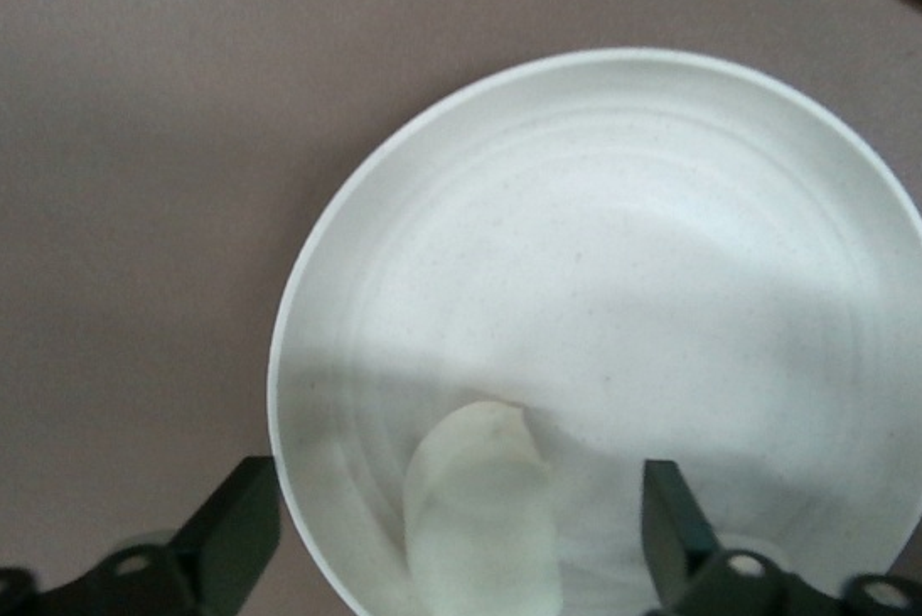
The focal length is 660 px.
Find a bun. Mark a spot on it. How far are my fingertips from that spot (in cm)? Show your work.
Where the fingertips would meet: at (459, 500), depth ≈ 16.4 cm
Bun: at (481, 542), depth ≈ 17.7 cm
Ahead = object depth - fingertip depth = 17.7 - 16.4 = 1.3 cm
Right of the fingertips ≈ 0.5 cm
Down from the fingertips ≈ 1.6 cm
Distance = √(ahead² + right² + down²) = √(1.3² + 0.5² + 1.6²) = 2.1 cm
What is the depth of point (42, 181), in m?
0.192
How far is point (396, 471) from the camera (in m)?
0.206
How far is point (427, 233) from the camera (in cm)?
19.2
